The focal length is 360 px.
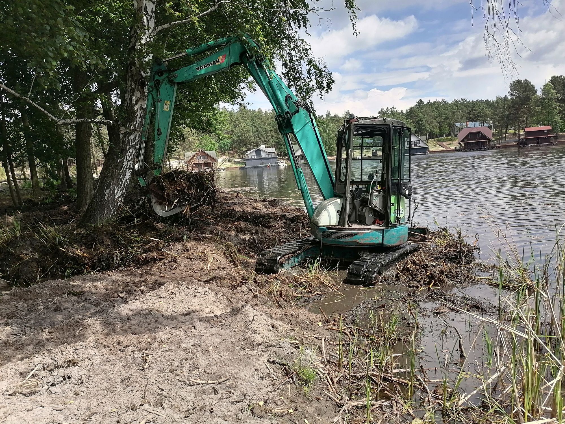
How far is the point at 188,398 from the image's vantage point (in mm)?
2703

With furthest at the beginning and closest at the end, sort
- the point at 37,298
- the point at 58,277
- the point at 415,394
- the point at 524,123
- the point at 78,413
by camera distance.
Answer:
1. the point at 524,123
2. the point at 58,277
3. the point at 37,298
4. the point at 415,394
5. the point at 78,413

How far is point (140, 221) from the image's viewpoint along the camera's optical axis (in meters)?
6.87

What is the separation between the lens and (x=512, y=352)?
115 inches

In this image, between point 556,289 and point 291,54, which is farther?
point 291,54

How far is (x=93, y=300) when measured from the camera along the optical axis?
447 centimetres

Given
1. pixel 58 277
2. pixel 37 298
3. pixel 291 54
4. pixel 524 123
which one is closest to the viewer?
pixel 37 298

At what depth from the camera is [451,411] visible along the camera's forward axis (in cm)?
277

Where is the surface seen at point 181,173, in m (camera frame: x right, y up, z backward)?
(-1.96, 0.75, -7.05)

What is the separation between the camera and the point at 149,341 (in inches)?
139

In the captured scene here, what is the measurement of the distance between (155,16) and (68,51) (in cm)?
435

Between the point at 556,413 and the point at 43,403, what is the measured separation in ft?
11.1

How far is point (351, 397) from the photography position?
291 centimetres

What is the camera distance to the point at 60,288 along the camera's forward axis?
4.93 m

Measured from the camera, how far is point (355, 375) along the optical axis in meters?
3.20

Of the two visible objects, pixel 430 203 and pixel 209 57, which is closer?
pixel 209 57

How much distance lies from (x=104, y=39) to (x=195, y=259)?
23.2 ft

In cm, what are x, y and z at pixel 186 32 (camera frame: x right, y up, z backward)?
(-242, 453, -918)

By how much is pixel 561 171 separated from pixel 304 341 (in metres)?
22.7

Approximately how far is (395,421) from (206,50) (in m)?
6.30

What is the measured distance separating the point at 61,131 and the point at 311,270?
10476 millimetres

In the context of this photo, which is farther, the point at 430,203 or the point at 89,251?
the point at 430,203

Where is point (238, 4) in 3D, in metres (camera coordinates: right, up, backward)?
(-0.92, 4.30, -7.51)
